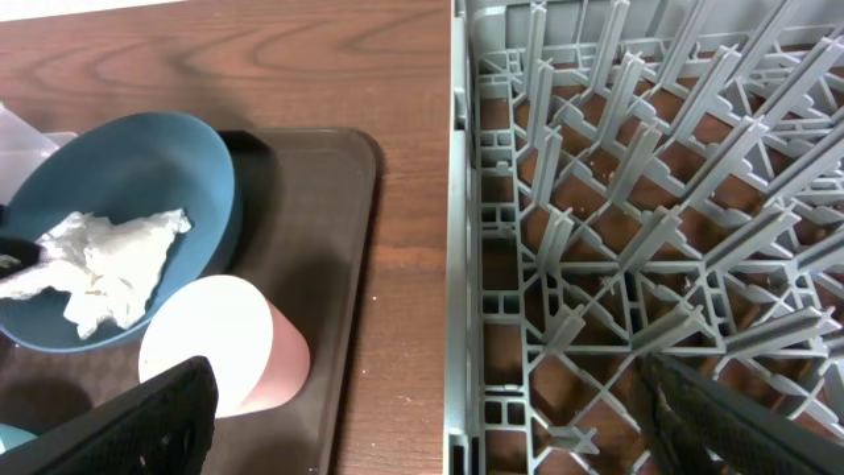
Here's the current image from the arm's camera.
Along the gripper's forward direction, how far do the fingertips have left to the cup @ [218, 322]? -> That'd be 0.117 m.
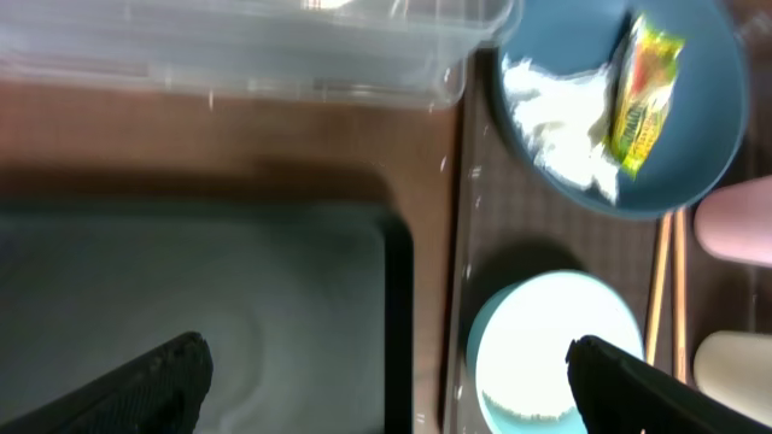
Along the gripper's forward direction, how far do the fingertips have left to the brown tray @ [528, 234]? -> That'd be 0.196 m.
